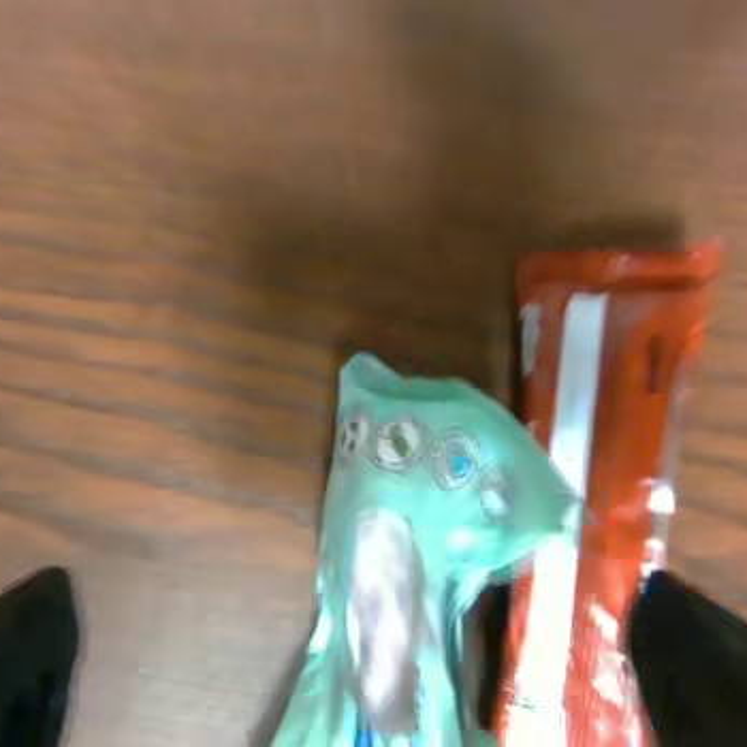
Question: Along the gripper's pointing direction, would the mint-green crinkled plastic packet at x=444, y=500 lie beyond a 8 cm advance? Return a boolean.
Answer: false

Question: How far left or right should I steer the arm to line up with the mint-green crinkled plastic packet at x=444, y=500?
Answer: 2.1 cm to the right, more or less.

